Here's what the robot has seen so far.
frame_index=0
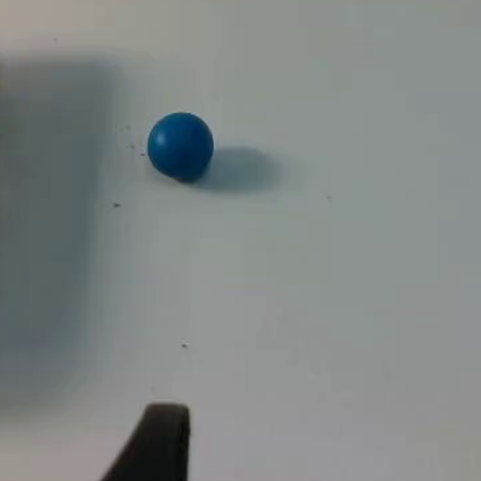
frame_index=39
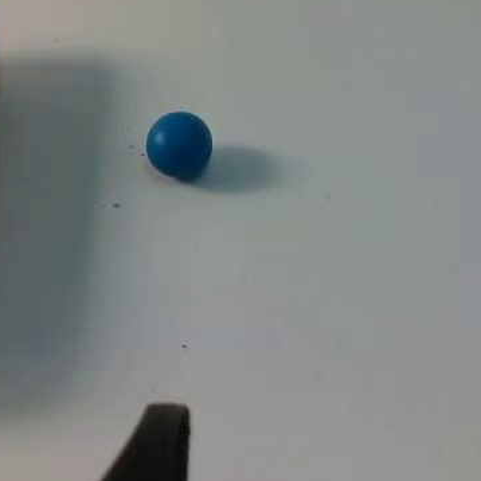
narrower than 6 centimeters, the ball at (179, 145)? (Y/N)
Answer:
Y
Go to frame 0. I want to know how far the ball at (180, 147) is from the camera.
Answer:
Somewhere near 49.9 centimeters.
